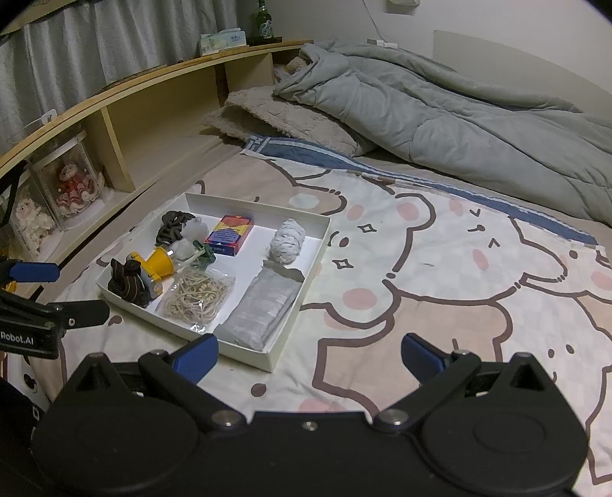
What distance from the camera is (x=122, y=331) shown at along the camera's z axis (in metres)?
0.351

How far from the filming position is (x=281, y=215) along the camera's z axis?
1.645 ft

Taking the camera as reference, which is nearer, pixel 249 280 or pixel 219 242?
pixel 249 280

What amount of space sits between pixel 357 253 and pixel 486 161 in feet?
1.509

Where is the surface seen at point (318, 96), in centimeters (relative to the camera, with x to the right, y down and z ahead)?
(1.5, -44.7, 66.1)

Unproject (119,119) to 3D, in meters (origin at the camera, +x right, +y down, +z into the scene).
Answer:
(-0.632, -0.483, 0.688)

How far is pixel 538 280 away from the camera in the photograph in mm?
388

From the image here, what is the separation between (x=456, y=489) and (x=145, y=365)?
85 mm

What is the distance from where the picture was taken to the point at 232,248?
46.1 cm

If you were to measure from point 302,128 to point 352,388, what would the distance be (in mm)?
641

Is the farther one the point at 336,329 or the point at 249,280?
the point at 249,280

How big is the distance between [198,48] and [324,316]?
1147mm

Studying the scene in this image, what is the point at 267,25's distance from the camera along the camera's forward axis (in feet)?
3.132

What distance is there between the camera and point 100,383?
66 millimetres

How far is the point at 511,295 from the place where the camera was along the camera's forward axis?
1.236 feet

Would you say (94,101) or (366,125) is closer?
(94,101)

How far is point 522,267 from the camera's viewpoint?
0.411 m
